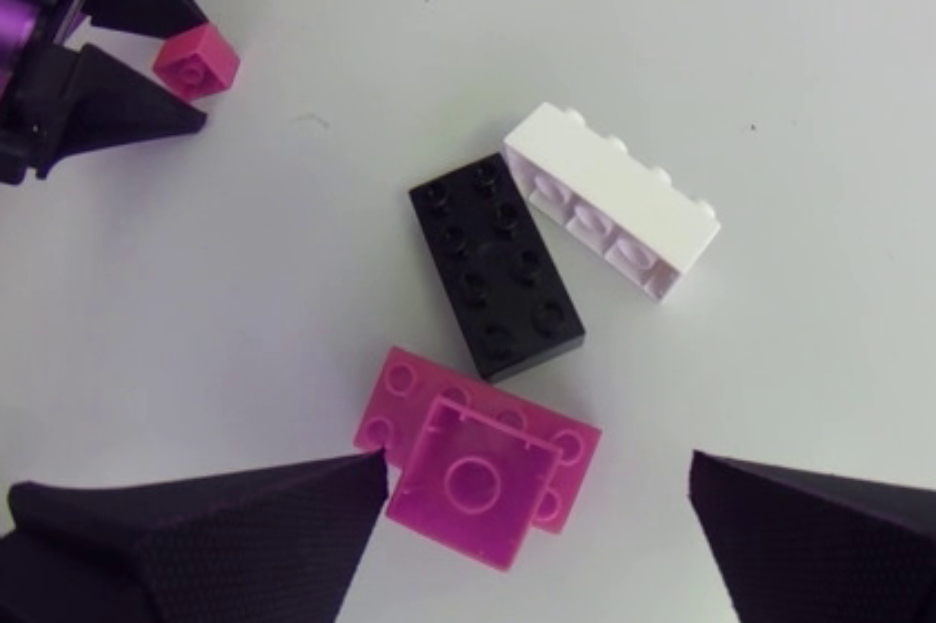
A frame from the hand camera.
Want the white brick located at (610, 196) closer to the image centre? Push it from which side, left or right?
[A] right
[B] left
[A] right

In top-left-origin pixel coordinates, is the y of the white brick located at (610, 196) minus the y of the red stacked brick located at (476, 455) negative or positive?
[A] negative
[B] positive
[A] negative

